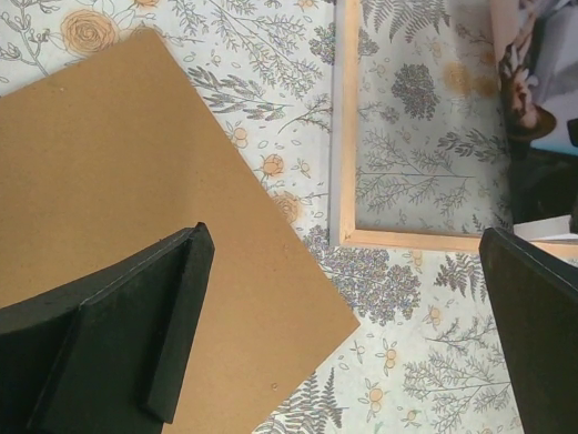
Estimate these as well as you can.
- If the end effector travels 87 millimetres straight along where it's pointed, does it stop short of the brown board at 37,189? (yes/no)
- yes
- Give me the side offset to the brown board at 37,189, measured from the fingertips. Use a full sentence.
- The arm's lateral step to align the jaws with the brown board at 37,189 is 216 millimetres to the left.
